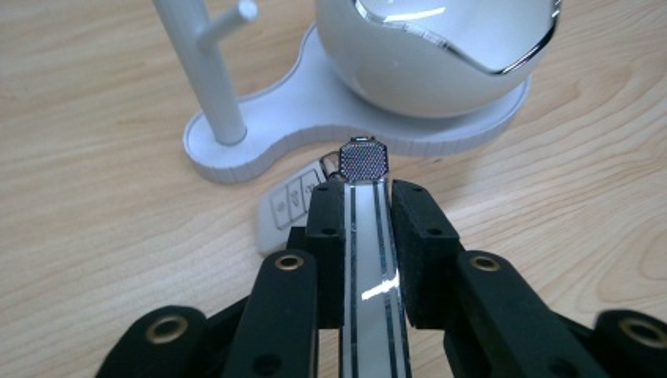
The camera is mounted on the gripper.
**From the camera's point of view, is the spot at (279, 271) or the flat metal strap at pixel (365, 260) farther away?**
flat metal strap at pixel (365, 260)

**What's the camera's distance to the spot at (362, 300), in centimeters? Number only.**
8

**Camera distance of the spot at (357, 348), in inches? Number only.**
3

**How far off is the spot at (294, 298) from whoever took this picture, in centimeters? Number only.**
6

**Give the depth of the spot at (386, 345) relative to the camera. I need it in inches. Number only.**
3

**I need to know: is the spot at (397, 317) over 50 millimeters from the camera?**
yes

